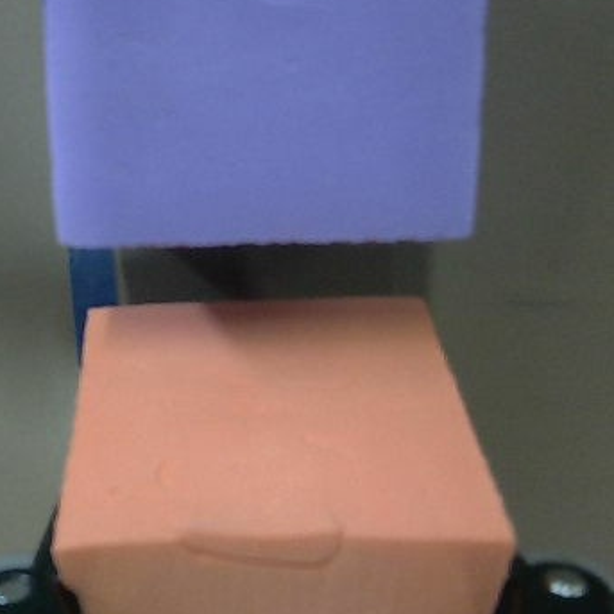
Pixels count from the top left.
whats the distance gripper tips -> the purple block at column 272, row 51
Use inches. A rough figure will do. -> 3 in
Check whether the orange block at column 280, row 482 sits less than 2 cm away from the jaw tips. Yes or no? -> No
